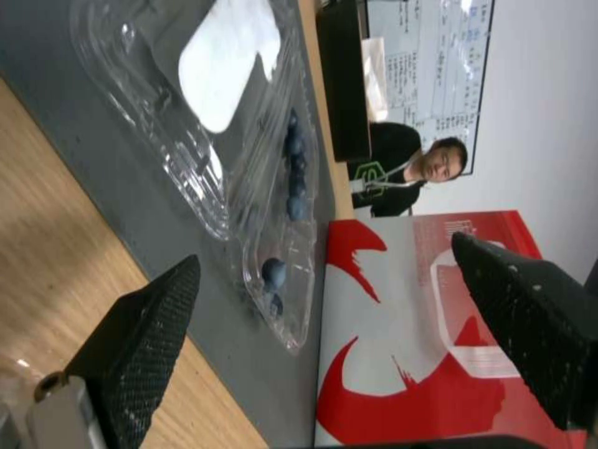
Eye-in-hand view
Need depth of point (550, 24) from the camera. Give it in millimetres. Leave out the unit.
2168
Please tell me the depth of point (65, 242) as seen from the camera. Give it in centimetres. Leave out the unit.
10
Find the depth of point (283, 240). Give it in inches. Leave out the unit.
12
